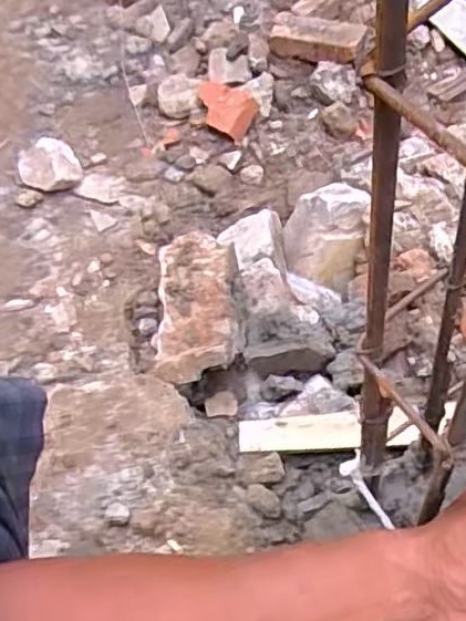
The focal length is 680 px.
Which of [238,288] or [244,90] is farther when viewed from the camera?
[244,90]

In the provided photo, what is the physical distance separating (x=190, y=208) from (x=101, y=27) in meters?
0.510

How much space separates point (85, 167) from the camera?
115.3 cm

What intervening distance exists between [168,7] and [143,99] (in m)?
0.227

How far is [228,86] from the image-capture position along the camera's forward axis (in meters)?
1.155

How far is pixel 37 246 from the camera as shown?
1048mm

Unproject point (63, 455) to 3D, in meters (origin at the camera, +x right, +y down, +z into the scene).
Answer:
(-0.194, 0.165, 0.803)

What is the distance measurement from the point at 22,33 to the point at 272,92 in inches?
21.33

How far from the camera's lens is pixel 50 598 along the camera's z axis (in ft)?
1.174

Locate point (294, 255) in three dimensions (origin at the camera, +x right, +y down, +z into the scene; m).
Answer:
(0.095, -0.086, 1.013)

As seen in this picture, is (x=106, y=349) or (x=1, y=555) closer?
(x=1, y=555)

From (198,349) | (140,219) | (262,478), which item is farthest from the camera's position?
(140,219)

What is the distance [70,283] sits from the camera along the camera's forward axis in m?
1.010

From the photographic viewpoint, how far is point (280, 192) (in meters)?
1.087

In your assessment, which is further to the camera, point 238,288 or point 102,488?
point 238,288

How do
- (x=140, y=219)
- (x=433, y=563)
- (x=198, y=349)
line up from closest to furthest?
1. (x=433, y=563)
2. (x=198, y=349)
3. (x=140, y=219)

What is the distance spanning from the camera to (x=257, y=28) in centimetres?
120.4

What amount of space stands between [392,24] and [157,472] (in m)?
0.655

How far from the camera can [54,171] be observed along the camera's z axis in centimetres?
108.7

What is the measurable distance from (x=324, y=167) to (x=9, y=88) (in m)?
0.598

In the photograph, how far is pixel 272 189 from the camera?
3.577 feet

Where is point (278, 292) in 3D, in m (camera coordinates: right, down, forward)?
(0.065, -0.027, 0.950)

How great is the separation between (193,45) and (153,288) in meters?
0.505
